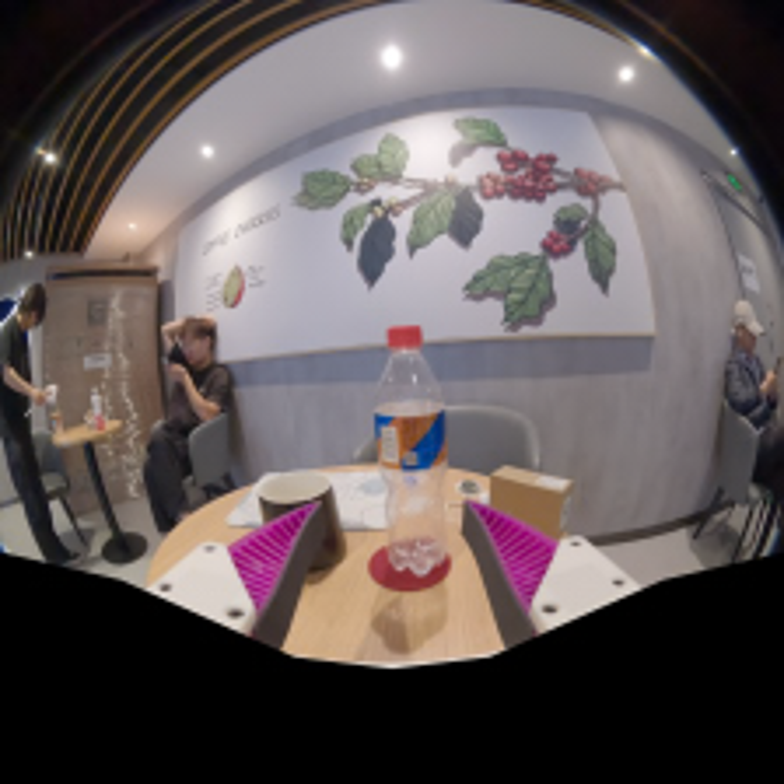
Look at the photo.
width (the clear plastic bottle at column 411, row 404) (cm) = 5.6
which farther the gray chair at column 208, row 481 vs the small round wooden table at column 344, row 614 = gray chair
